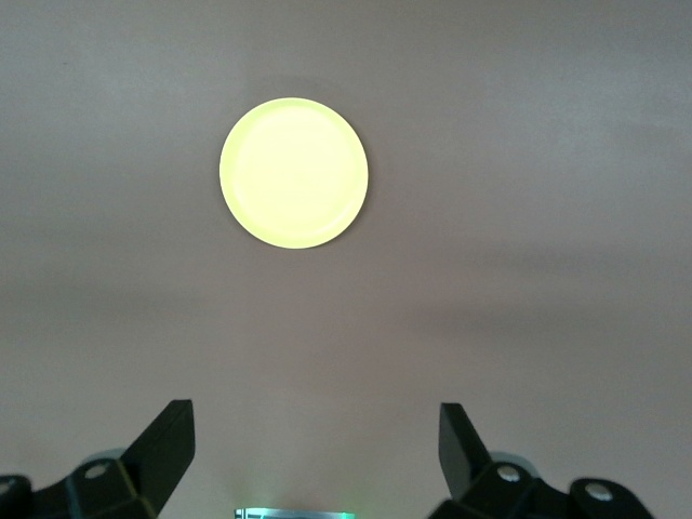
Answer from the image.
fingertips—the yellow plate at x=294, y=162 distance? 41.5 centimeters
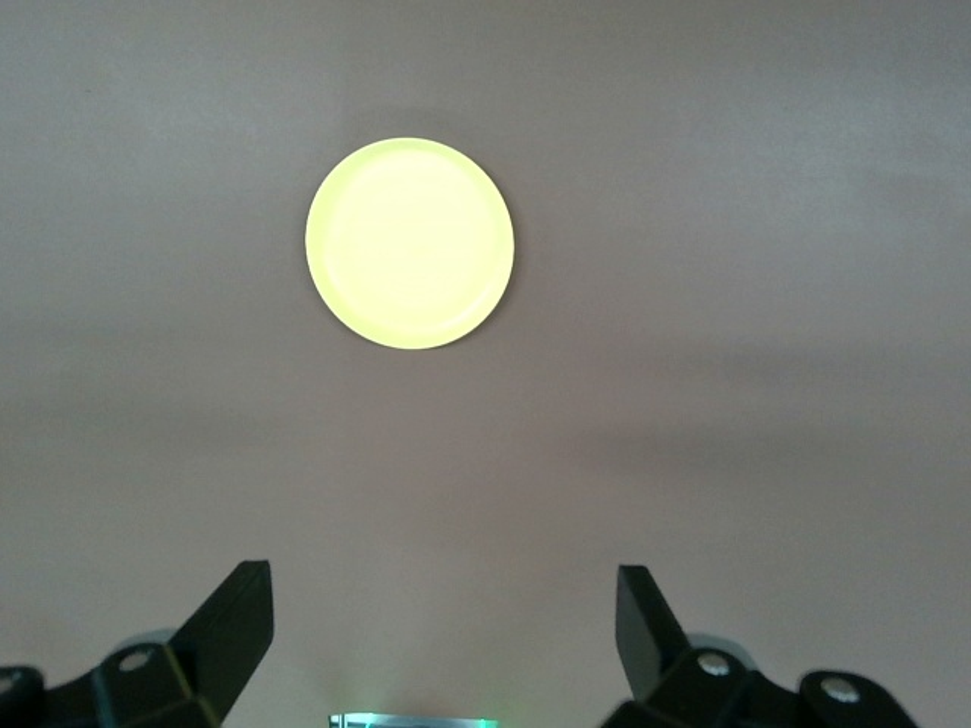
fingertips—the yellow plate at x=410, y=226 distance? 41.6 centimeters
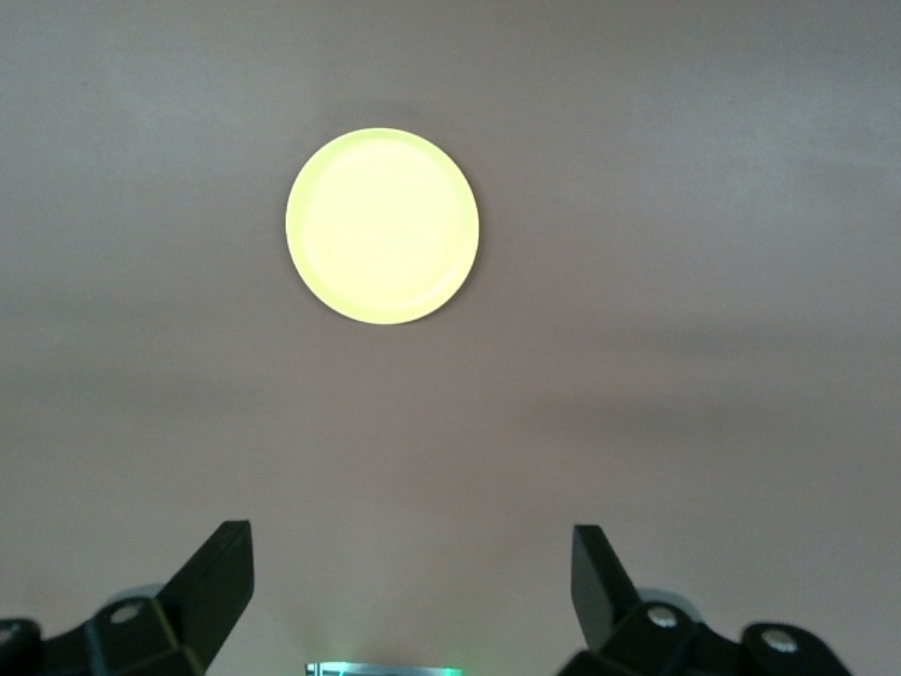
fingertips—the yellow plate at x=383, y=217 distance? 41.4 centimeters
